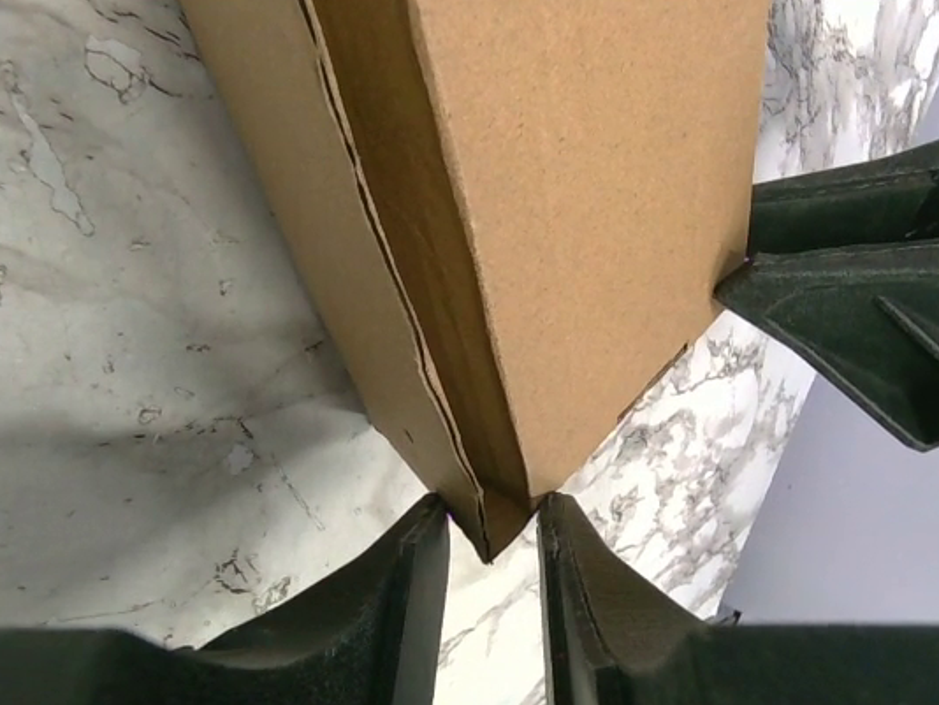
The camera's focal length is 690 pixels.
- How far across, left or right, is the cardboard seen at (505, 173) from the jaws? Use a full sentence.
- The lateral move that lines the hand up with the cardboard is 0.2 in right.
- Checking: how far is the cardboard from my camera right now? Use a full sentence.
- As far as I can tell, the cardboard is 3.6 in from the camera.
